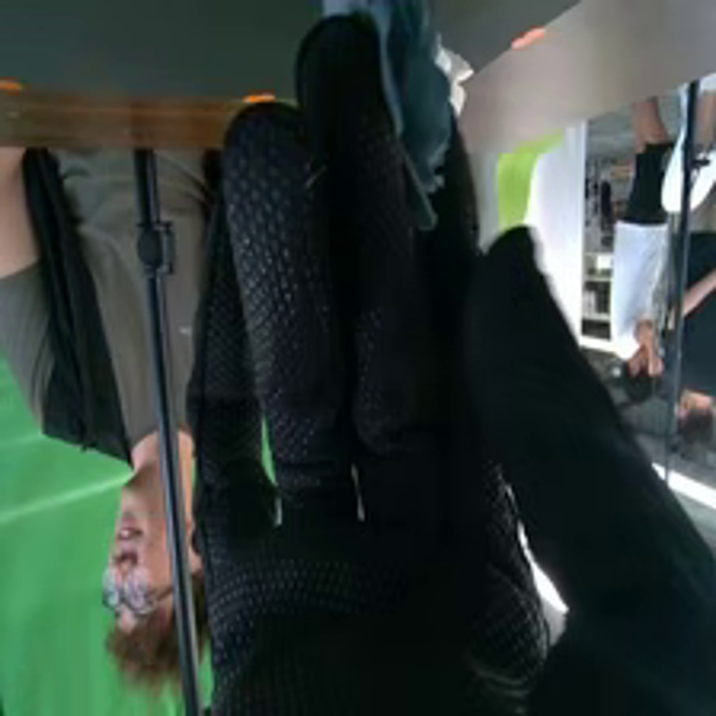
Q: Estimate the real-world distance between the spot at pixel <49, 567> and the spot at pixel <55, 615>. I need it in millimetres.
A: 87
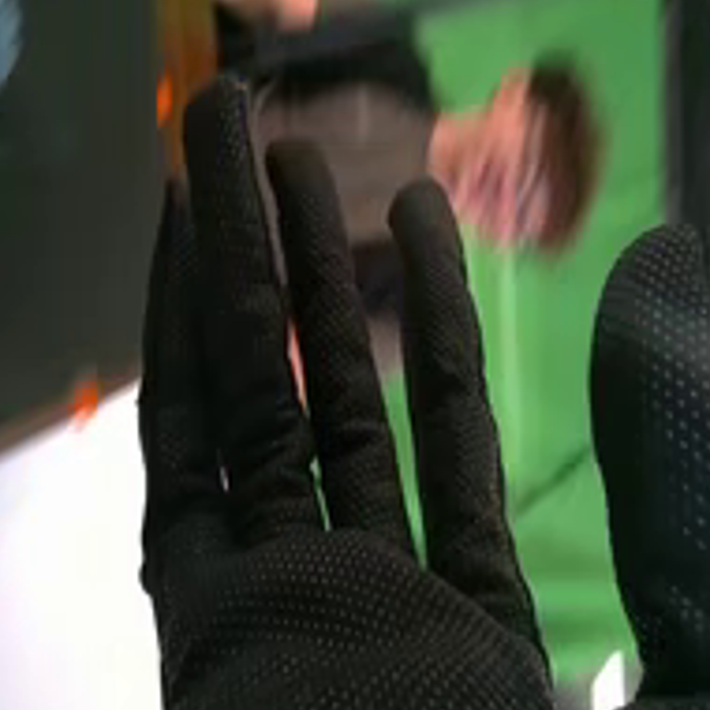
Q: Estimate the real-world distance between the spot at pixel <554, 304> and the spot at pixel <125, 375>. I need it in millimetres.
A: 1298
